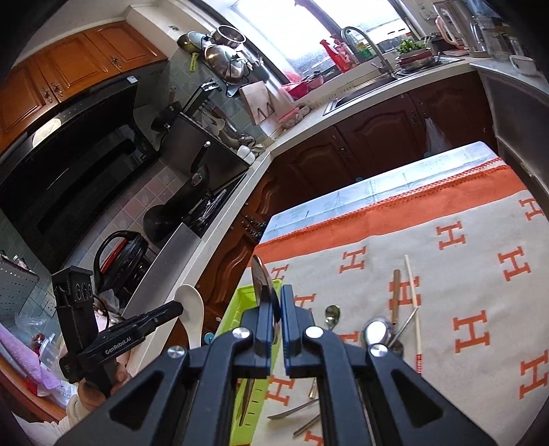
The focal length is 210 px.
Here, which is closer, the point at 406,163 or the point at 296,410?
the point at 296,410

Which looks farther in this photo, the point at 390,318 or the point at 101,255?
the point at 101,255

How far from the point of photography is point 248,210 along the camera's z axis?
0.798 metres

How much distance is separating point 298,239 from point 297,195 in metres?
0.636

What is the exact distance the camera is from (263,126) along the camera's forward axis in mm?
1082

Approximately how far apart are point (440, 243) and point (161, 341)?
62.2 centimetres

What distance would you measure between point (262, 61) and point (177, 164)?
2.894ft

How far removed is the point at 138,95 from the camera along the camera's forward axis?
2.877 ft

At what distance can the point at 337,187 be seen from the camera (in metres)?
0.995

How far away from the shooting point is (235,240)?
0.720m

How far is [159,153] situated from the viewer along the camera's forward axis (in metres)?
1.039

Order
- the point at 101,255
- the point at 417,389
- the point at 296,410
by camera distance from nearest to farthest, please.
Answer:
1. the point at 417,389
2. the point at 296,410
3. the point at 101,255

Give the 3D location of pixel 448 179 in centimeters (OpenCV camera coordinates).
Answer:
(33.2, -10.9, 29.0)

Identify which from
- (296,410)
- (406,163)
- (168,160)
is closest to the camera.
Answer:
(296,410)

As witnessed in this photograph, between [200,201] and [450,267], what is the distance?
1006 millimetres

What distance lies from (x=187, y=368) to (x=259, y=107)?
4.067ft

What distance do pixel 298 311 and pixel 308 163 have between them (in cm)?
95.2

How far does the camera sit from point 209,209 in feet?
2.841

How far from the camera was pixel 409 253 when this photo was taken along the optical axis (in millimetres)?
269

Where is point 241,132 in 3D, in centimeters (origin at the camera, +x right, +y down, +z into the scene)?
(-20.0, -60.8, 111.5)

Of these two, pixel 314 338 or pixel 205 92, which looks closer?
pixel 314 338

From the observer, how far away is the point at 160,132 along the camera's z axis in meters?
1.048

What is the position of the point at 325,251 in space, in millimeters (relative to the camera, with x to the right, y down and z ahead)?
(97, 31, 402)
